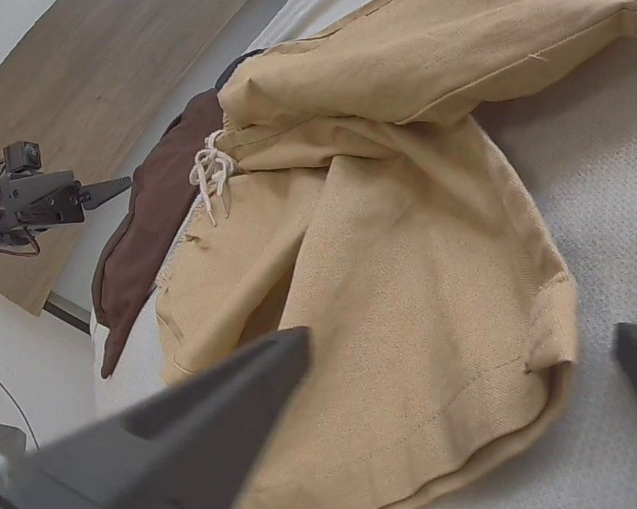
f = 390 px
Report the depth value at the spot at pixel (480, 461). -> ~106mm.
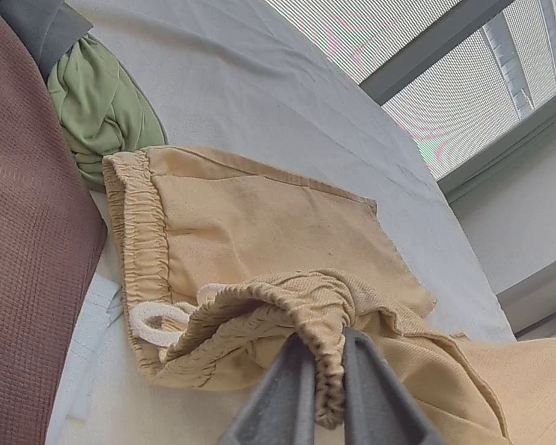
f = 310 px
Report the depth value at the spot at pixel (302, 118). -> ~573mm.
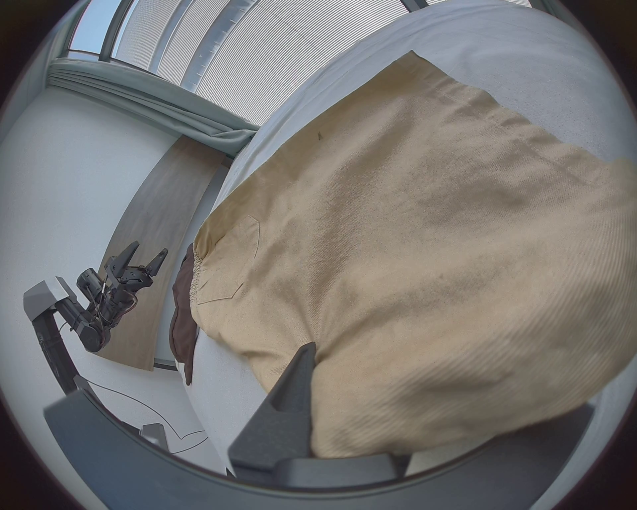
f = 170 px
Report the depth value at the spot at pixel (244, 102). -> ~859mm.
